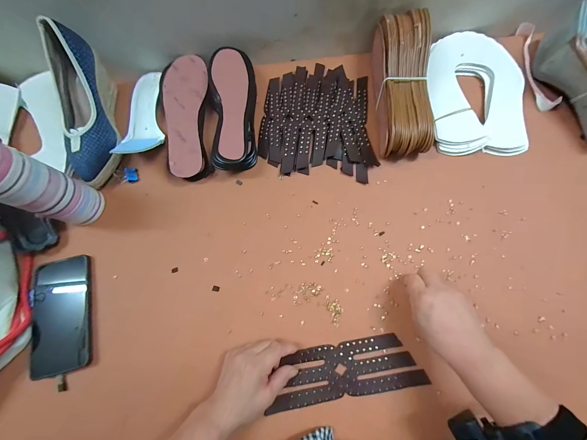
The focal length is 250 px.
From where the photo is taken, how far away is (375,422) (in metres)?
0.367

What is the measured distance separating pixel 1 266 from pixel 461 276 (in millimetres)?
668

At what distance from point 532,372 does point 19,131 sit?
88.8 cm

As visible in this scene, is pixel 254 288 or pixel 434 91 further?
pixel 434 91

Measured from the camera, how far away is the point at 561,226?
15.62 inches

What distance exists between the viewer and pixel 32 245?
37.6 centimetres

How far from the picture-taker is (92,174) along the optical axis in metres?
0.392

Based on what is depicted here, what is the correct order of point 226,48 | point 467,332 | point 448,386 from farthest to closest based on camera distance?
1. point 226,48
2. point 448,386
3. point 467,332

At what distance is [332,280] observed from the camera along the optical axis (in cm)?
38.7

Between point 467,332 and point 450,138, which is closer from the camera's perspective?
point 467,332

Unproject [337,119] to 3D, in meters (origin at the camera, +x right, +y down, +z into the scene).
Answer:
(0.078, -0.179, 0.446)

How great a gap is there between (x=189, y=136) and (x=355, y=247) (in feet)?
1.076

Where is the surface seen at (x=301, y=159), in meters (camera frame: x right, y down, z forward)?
(0.013, -0.105, 0.434)

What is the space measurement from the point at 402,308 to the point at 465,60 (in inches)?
18.40

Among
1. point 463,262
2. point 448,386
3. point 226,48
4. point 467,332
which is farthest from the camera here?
point 226,48

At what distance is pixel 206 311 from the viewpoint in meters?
0.378

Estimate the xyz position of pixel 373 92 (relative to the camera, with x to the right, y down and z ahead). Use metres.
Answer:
(0.151, -0.240, 0.476)

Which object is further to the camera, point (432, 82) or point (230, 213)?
point (432, 82)

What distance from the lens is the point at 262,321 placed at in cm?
37.0

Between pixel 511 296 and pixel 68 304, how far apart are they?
26.52 inches

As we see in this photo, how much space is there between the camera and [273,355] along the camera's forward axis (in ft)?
1.030

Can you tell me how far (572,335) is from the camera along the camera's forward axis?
358mm

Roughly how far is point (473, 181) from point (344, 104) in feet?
0.851
